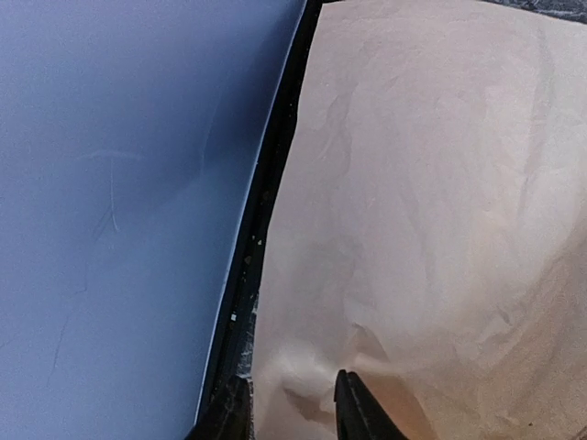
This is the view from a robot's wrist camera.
z offset the surface at 208,200 from the surface at 42,90: 13 cm
the surface at 43,51 distance to camera: 9 cm
depth separation the surface at 74,130 to the surface at 159,295: 9 cm
point-to-point distance the surface at 74,130–the surface at 43,51: 4 cm
the surface at 53,337 camera depth: 13 cm
camera depth of the surface at 182,12: 15 cm
